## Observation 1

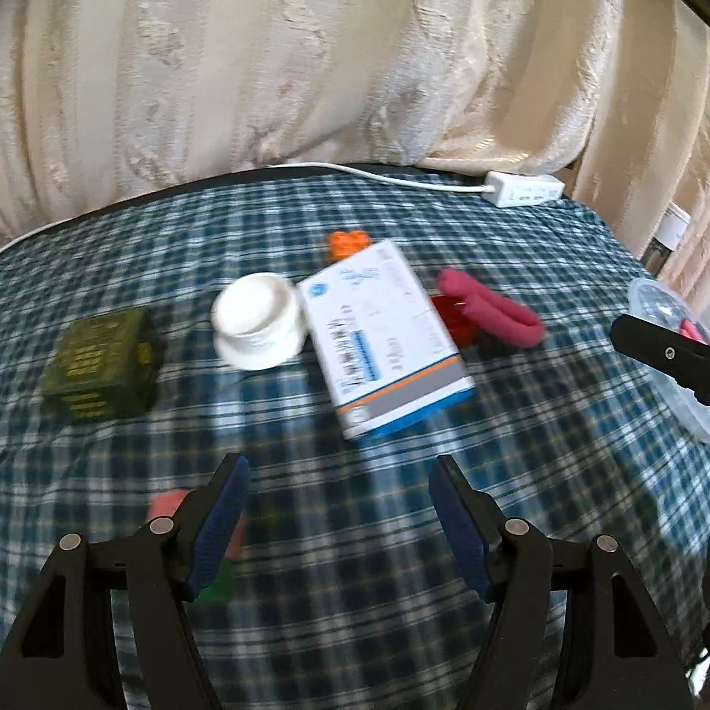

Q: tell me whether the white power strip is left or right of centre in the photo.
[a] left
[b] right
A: [b]
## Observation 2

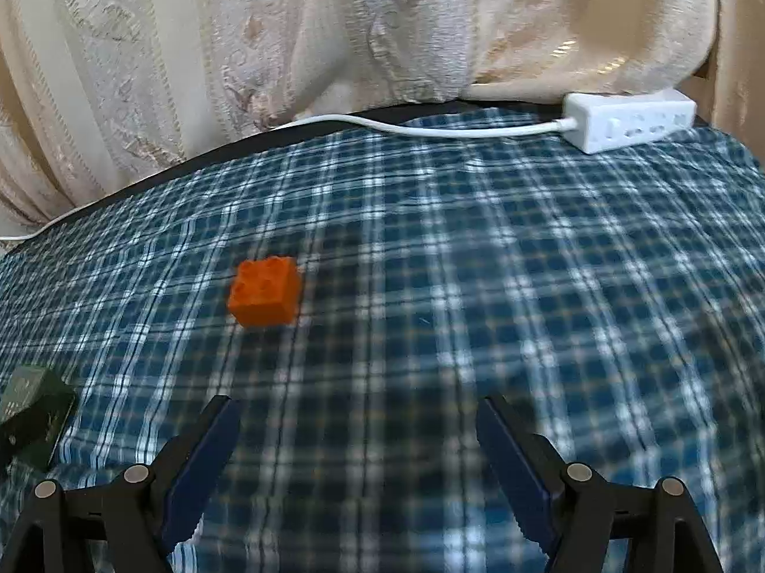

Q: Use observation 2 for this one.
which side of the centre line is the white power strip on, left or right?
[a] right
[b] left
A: [a]
